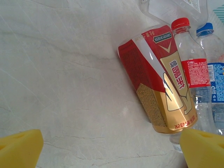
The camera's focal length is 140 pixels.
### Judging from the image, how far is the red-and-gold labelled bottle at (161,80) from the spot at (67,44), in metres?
0.124 metres

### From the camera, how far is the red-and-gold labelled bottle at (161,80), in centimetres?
16.4 centimetres

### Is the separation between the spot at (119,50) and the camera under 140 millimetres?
no

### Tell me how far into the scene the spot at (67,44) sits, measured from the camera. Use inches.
6.8 inches

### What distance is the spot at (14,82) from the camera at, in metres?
0.138 metres

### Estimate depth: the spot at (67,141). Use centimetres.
15.7 centimetres

